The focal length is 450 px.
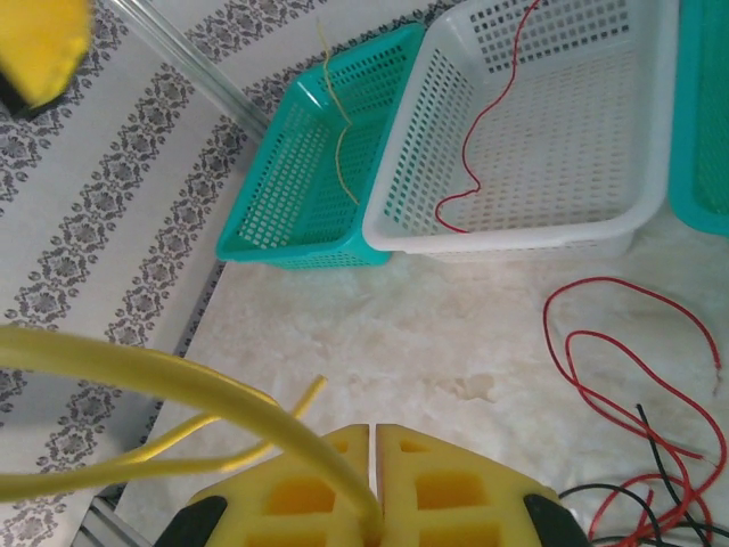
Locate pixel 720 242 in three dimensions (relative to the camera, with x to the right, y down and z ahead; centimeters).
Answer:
(28.7, -2.9, 35.8)

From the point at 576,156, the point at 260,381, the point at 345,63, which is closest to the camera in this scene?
the point at 576,156

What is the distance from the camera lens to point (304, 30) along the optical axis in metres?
0.696

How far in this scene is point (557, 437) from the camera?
1.190 feet

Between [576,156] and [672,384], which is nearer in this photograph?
[672,384]

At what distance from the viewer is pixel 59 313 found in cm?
67.0

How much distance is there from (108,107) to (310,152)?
332 millimetres

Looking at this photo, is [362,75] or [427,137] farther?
[362,75]

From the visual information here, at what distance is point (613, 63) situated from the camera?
49.3cm

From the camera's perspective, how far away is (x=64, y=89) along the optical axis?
0.230 meters

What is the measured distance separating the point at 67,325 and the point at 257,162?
383 mm

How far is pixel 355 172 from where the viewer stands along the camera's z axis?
68.8 cm

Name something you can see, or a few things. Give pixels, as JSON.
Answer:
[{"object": "yellow cable", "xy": [337, 153]}]

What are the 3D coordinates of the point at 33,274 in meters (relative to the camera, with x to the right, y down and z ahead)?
(-0.481, -0.006, 0.644)

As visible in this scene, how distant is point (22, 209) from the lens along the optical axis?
0.632 m

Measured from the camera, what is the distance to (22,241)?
2.077ft

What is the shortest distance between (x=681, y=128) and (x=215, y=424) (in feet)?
1.999

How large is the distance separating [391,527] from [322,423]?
47.3 centimetres
